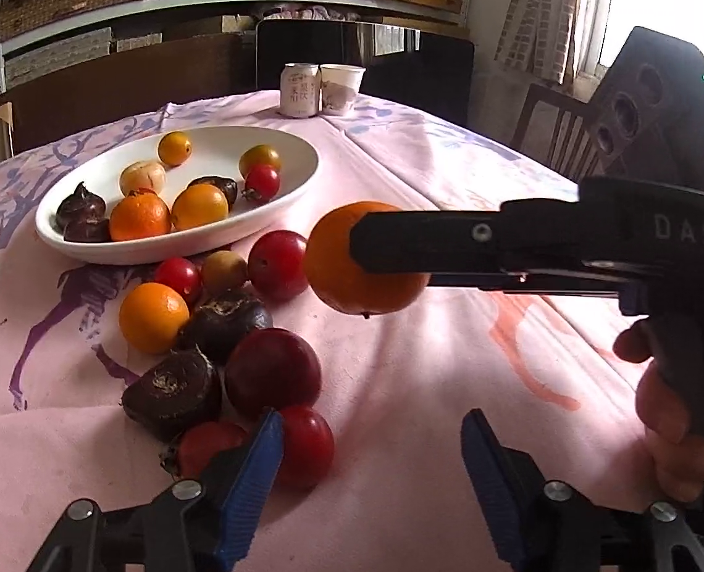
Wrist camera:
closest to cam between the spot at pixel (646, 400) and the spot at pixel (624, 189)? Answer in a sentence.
It looks like the spot at pixel (624, 189) is nearer.

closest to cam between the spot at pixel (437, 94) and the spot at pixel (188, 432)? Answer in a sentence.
It looks like the spot at pixel (188, 432) is nearer.

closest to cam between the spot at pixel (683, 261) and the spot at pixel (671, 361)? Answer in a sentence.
It looks like the spot at pixel (683, 261) is nearer.

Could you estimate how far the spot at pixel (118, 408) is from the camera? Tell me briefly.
Close to 14.9 centimetres.

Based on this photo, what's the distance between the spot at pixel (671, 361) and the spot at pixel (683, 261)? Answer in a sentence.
It comes to 5.3 centimetres.

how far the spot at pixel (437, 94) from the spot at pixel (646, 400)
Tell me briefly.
Close to 164.3 centimetres.

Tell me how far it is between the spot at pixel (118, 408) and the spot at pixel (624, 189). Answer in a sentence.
That's roughly 20.5 centimetres.

